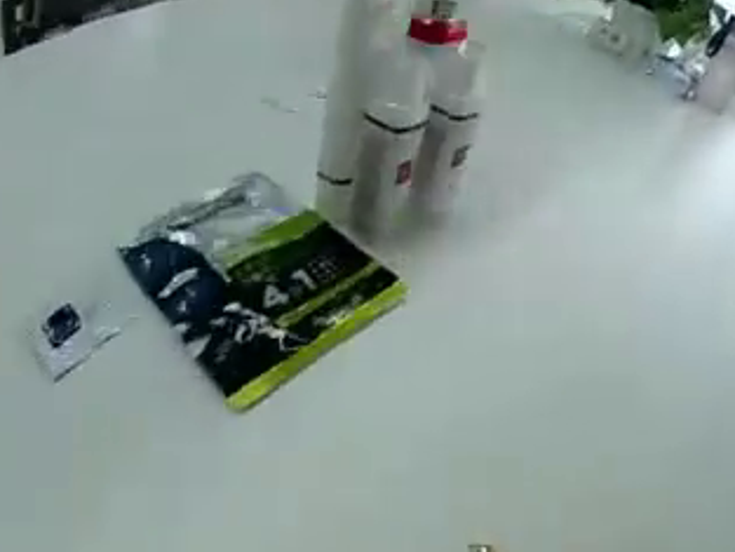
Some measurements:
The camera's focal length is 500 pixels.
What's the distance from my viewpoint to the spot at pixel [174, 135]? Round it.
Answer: approximately 40 centimetres
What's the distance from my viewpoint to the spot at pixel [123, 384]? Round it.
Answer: approximately 23 centimetres
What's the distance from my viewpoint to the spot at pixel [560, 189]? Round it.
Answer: approximately 40 centimetres
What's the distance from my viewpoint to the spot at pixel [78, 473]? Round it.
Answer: approximately 19 centimetres
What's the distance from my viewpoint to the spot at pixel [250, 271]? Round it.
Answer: approximately 28 centimetres
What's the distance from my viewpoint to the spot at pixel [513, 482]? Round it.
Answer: approximately 21 centimetres
